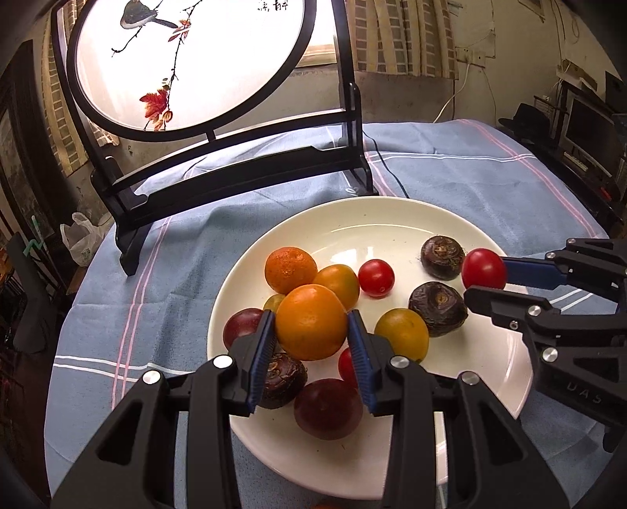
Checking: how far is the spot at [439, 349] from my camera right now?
~15.3 centimeters
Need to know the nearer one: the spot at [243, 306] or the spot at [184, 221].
the spot at [243, 306]
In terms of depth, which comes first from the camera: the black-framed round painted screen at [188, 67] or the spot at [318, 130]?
the black-framed round painted screen at [188, 67]
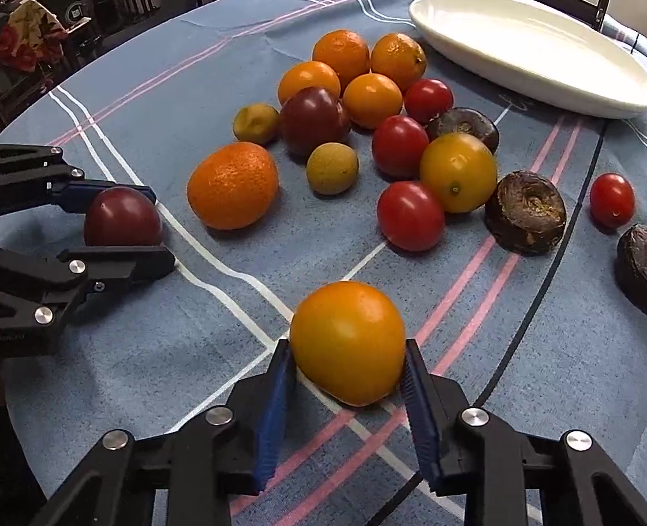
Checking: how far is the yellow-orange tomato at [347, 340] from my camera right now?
~10.0 centimeters
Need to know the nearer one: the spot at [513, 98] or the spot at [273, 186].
the spot at [273, 186]
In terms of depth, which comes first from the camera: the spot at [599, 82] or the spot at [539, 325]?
the spot at [539, 325]
